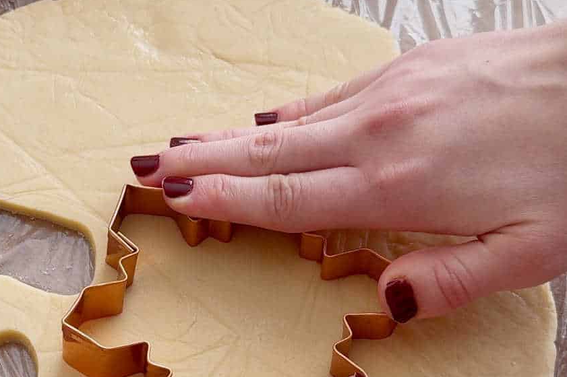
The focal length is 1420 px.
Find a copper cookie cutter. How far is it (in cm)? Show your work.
Location: (193, 237)
Opposite edges: (76, 303), (394, 321)
Apparent span = √((394 - 76)² + (321 - 303)²) = 319 px
True span ≈ 10.0 cm
Depth = focal length × true span / apparent span = 1420 × 10.0 / 319 = 44.5 cm
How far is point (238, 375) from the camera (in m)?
0.445
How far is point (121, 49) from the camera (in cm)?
51.3
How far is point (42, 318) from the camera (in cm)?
45.8
